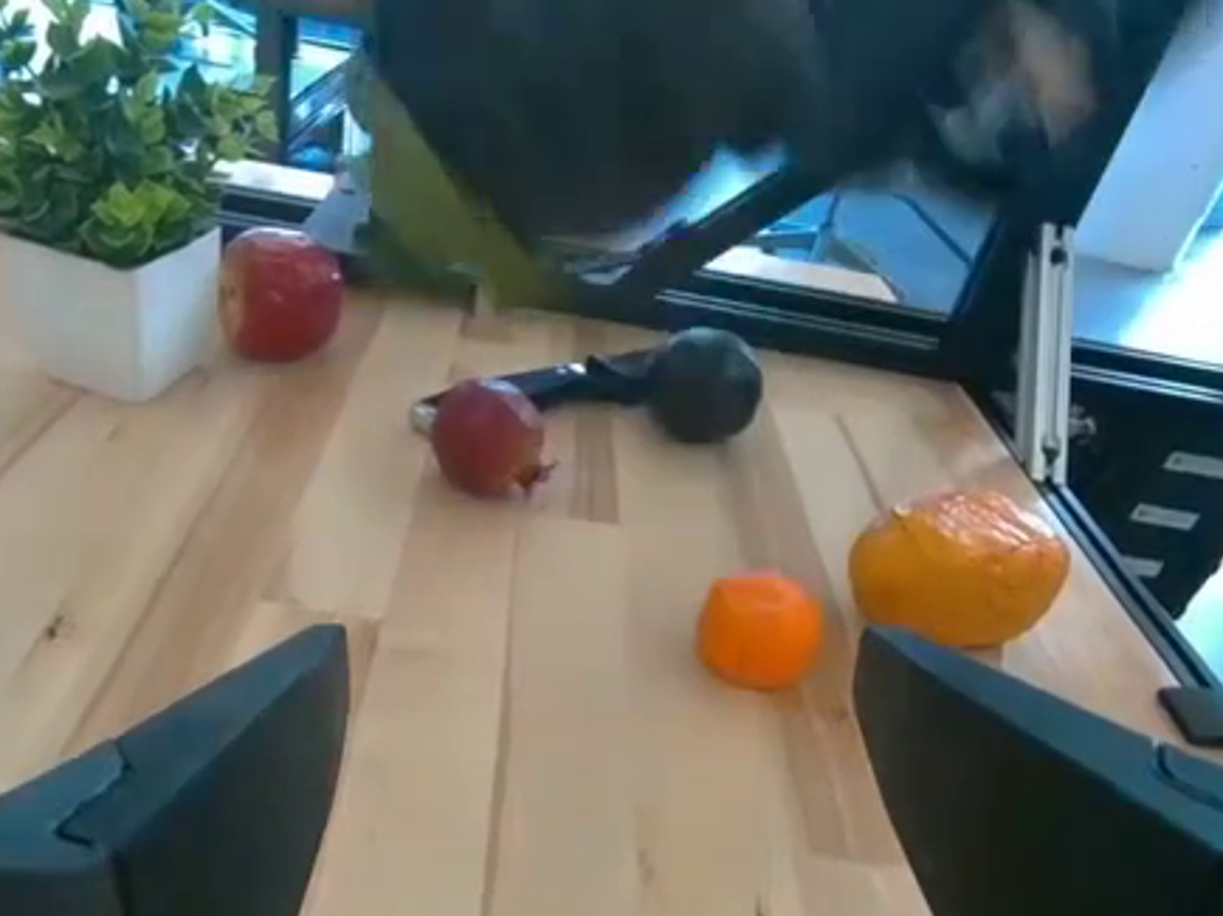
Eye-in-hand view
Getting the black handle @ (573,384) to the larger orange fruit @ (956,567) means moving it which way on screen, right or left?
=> right
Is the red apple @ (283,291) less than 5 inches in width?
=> Yes
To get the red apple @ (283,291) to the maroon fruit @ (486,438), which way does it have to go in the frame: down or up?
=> down
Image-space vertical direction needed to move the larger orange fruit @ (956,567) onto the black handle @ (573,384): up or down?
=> up
